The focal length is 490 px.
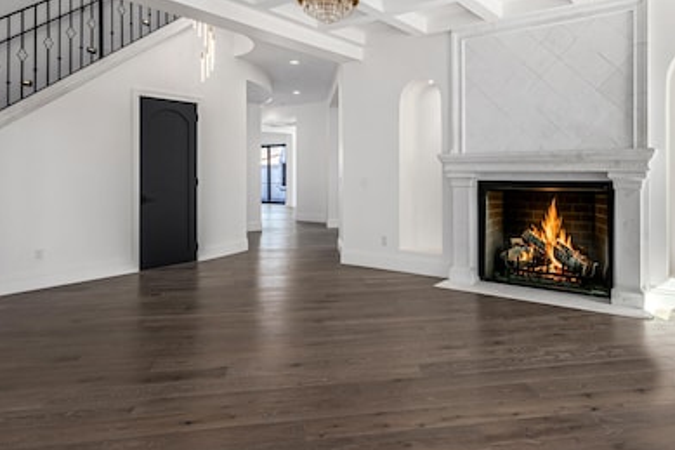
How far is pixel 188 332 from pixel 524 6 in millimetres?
4373

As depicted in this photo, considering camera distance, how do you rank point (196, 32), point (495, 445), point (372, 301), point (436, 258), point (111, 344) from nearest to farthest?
point (495, 445) < point (111, 344) < point (372, 301) < point (436, 258) < point (196, 32)

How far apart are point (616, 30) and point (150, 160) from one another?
5588 millimetres

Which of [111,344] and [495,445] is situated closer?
[495,445]

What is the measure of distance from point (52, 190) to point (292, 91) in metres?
6.02

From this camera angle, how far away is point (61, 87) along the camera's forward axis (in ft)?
18.5

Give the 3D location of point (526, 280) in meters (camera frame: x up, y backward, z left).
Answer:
(-0.58, -5.10, -2.02)

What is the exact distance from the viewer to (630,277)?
166 inches

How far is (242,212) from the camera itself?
26.5ft

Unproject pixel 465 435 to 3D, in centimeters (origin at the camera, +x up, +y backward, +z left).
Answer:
(-96, -233, -61)

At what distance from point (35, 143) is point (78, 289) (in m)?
1.62

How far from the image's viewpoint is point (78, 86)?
5.77 metres

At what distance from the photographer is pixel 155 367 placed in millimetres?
3294

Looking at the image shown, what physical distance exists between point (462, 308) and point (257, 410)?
2.35 metres

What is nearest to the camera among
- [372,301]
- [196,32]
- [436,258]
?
[372,301]

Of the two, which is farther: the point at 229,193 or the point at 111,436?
the point at 229,193

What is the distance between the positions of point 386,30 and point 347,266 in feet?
9.94

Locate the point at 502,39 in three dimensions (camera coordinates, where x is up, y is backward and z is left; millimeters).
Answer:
(2003, -4945, -1786)

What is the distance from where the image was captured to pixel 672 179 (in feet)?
14.3

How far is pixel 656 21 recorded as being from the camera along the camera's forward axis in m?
3.96

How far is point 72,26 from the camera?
6941 millimetres

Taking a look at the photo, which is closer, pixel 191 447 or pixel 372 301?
pixel 191 447

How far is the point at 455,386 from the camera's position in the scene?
2.84m
